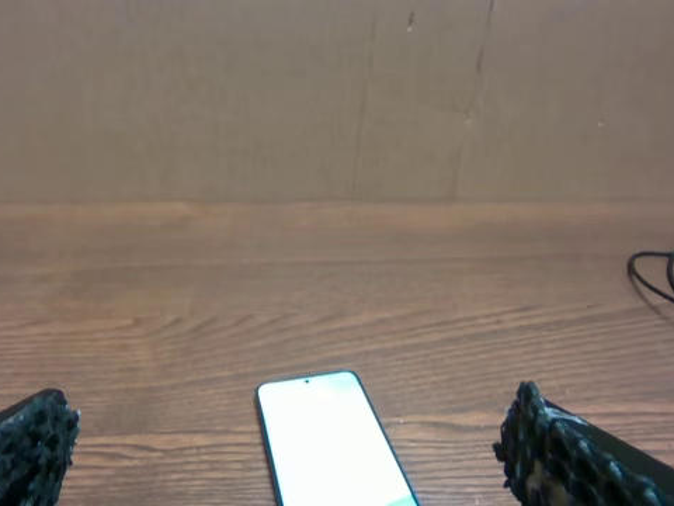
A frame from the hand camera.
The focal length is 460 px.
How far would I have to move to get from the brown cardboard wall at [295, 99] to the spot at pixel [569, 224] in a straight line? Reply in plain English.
The distance separating the brown cardboard wall at [295, 99] and the spot at pixel [569, 224] is roughly 39.7 centimeters.
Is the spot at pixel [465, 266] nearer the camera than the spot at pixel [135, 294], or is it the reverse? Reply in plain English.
Comparing how far the spot at pixel [465, 266] and the spot at pixel [135, 294] are from the camera, the nearer is the spot at pixel [135, 294].
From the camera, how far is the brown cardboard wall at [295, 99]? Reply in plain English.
The image puts the brown cardboard wall at [295, 99] at a depth of 56.7 centimeters.
